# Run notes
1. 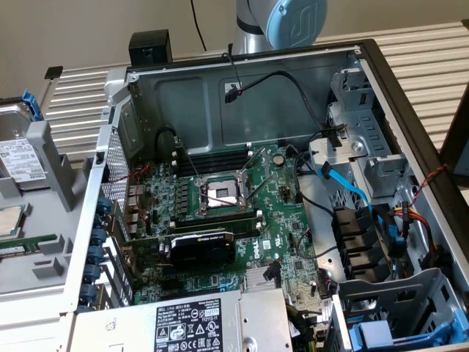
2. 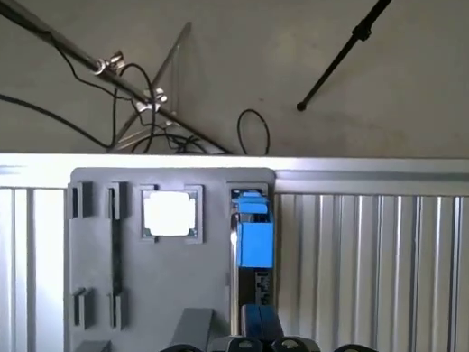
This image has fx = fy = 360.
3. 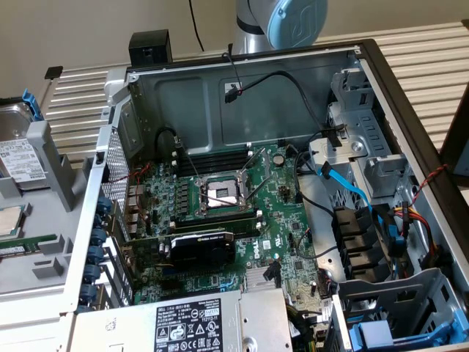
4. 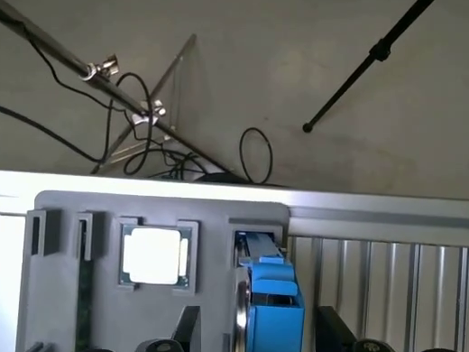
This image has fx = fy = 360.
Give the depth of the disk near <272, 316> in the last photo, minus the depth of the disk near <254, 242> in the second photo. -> -2.8 in
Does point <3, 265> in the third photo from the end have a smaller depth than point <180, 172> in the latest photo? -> yes
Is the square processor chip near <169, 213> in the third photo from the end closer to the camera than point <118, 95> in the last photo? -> yes
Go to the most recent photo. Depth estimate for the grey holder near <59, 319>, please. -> 11.0 in
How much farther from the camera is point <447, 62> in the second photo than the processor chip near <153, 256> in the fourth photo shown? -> 35.5 in
